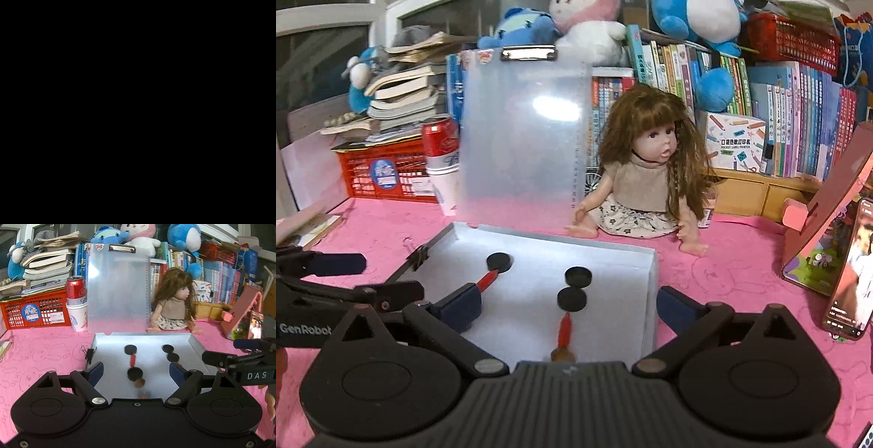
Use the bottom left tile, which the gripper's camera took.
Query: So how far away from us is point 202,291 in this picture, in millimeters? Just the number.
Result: 536
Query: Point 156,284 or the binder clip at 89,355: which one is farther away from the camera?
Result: point 156,284
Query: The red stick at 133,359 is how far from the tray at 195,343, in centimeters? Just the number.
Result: 20.6
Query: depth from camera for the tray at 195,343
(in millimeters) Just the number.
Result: 377
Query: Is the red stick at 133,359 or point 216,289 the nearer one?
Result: red stick at 133,359
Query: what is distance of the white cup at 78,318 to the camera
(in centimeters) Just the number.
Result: 39.7
